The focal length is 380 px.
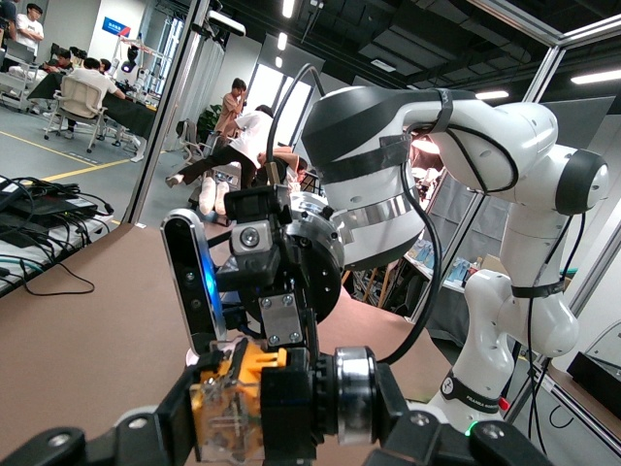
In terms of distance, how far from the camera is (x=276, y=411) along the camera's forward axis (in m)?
0.13

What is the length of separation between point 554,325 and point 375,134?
54.8 centimetres

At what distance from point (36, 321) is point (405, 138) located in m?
0.76

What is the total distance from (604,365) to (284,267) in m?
1.99

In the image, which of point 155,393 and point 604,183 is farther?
point 155,393

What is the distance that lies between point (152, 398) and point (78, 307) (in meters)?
0.30

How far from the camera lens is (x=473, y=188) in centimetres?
54.5

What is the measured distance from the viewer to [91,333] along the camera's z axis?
745mm

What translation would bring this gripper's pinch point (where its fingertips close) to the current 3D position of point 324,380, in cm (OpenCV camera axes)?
(1.4, -1.1, -2.9)

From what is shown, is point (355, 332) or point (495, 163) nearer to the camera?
point (495, 163)

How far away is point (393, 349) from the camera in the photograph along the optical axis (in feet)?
4.12

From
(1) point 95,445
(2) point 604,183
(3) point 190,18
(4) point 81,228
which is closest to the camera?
(1) point 95,445

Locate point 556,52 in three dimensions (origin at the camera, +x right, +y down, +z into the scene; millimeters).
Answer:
(891, -676, 1366)

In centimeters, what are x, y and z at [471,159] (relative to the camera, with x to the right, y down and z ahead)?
(20.6, -10.1, 49.0)

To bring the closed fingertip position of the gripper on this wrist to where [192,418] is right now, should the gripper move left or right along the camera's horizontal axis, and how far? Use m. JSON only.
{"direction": "left", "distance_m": 0.034}

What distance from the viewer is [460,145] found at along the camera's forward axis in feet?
1.57

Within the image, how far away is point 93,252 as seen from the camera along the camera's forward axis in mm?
1061

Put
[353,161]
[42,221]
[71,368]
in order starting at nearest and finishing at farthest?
1. [353,161]
2. [71,368]
3. [42,221]

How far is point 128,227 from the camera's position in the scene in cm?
133.1

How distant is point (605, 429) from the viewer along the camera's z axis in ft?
4.50

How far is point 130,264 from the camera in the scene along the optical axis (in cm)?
107.7

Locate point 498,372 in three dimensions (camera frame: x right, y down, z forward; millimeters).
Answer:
(402, 294, 813)

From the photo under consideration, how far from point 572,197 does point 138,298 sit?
0.92 m

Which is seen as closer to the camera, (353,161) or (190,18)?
(353,161)

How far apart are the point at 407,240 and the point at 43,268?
0.90 meters

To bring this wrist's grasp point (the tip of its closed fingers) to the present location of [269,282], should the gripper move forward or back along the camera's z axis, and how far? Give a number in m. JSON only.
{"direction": "forward", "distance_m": 0.063}

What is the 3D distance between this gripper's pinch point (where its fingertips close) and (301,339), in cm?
10.8
